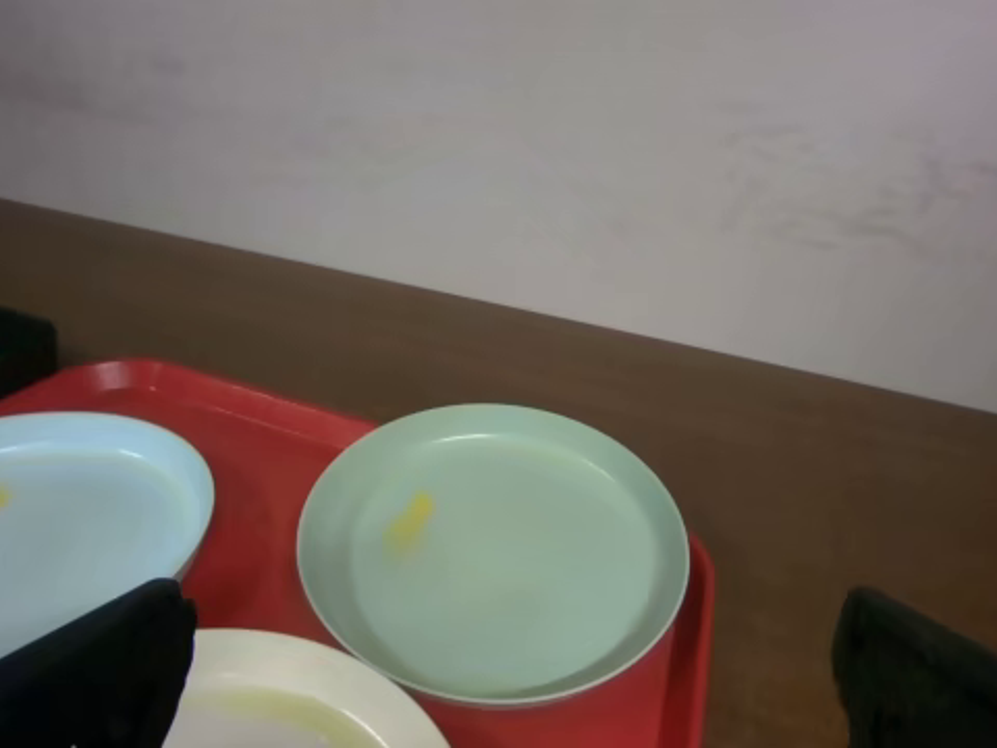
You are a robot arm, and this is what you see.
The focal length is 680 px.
Prompt: Would the smeared plate at pixel <23, 512> be right of centre in a horizontally flipped copy of this image?
Response: yes

Prompt: Going by the picture, should the red tray at pixel <268, 439> be shifted left or right to make it more off-centre?
Response: left

Prompt: If the red tray at pixel <268, 439> were pushed sideways toward the image's nearest edge, would it go left or right?
Response: left

